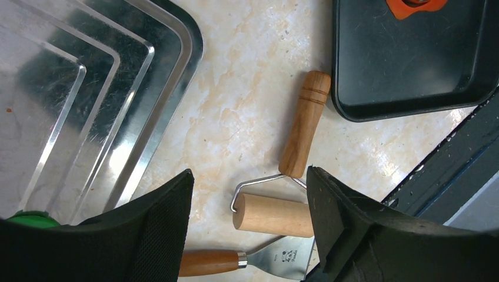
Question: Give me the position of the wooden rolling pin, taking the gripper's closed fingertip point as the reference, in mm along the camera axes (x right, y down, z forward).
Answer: (24, 62, 130)

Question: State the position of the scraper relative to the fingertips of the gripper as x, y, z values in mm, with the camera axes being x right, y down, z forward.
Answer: (32, 137, 187)

